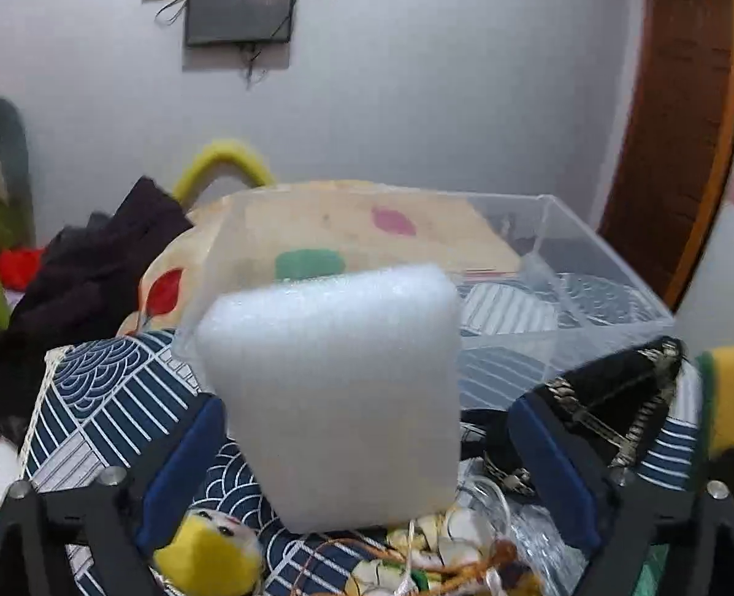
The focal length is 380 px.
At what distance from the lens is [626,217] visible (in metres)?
1.78

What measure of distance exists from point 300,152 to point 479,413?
1447mm

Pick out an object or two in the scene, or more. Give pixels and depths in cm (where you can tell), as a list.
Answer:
- clear plastic bin [552,279]
- yellow plush toy [206,557]: 10.7 cm
- white foam block [335,395]: 10.9 cm
- cream blanket [356,223]: 27.4 cm

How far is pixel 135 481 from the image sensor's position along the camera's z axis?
0.06 meters

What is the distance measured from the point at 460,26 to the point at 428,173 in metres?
0.70

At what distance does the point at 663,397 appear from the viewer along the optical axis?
162 millimetres

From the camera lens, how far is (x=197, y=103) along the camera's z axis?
118.6 cm

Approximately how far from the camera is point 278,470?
124mm

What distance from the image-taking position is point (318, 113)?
1349 mm

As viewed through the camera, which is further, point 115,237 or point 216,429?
point 115,237

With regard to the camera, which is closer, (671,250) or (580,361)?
(580,361)

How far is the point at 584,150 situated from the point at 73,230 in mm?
2333

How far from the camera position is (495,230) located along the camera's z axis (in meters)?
0.29

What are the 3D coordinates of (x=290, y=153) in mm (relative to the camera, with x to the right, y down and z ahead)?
(-305, -579, 1413)

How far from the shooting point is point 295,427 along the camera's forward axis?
11.4cm

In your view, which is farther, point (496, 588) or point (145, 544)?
point (496, 588)

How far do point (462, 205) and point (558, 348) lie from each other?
158mm

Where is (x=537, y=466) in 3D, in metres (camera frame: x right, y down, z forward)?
(0.045, 0.044, 0.085)
